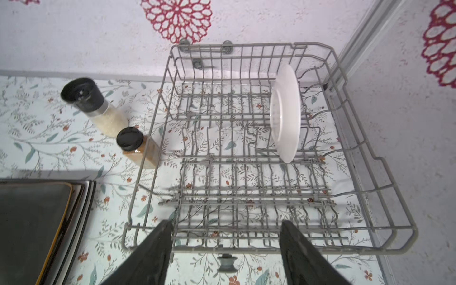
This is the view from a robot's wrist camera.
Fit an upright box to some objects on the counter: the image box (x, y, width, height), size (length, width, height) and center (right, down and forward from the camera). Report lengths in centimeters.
- spice jar: [116, 127, 44, 42], [5.4, 4.4, 10.7], [-17.3, 2.3, 32.8] cm

